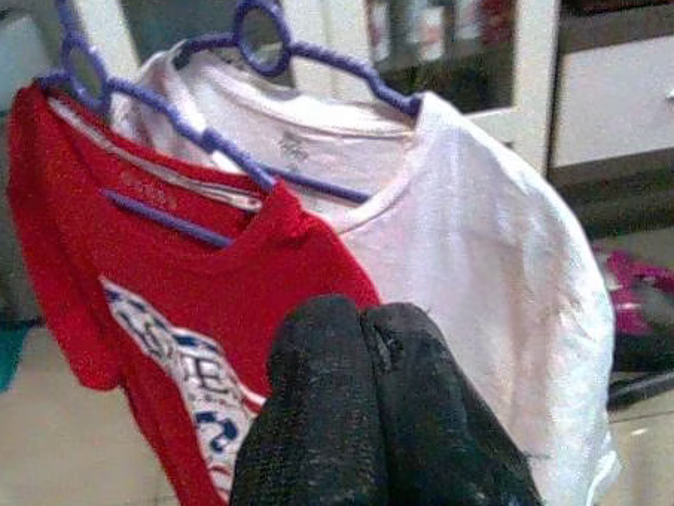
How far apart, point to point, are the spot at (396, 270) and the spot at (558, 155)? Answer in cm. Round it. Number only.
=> 87
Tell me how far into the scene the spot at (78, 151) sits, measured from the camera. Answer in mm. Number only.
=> 364
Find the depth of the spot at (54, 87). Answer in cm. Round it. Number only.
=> 37
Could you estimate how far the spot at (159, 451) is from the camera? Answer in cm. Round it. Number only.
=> 55
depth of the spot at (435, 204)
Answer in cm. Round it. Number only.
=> 30
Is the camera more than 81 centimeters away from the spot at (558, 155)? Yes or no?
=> Yes.
